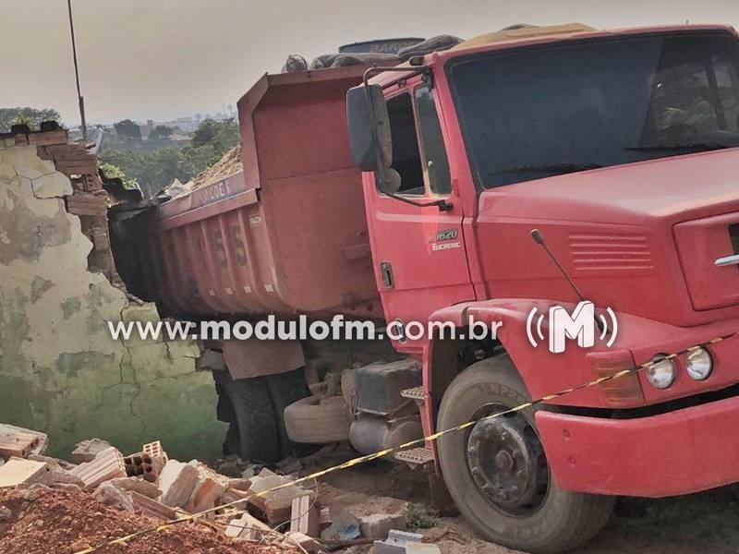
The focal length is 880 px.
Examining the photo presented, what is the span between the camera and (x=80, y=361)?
23.2 ft

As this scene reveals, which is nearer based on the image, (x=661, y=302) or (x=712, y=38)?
(x=661, y=302)

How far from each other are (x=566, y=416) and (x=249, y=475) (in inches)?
142

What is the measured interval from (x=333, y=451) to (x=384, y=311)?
2.09m

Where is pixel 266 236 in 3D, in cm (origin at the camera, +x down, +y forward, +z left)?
(-28, 607, 71)

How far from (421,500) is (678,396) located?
2.34 metres

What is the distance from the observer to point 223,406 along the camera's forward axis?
7.63 meters

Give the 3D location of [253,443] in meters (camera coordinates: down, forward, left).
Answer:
(1.42, 7.48, 0.98)

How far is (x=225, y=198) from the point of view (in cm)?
656

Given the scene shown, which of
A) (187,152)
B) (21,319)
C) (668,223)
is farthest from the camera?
(187,152)

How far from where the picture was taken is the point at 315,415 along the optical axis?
650cm

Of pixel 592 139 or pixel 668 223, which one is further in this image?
pixel 592 139

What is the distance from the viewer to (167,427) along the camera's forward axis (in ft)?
23.9

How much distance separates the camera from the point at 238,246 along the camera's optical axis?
21.9 ft

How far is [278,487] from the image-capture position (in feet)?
15.5

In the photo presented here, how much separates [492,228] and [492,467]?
3.90ft

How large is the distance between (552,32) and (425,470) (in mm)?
2522

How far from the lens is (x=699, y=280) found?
366 centimetres

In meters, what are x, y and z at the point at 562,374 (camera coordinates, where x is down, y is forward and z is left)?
(0.43, 3.89, -0.85)

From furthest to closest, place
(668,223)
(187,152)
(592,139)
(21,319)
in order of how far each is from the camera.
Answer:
(187,152)
(21,319)
(592,139)
(668,223)

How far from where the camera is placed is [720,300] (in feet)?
12.0

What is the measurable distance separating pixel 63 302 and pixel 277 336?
1720 millimetres
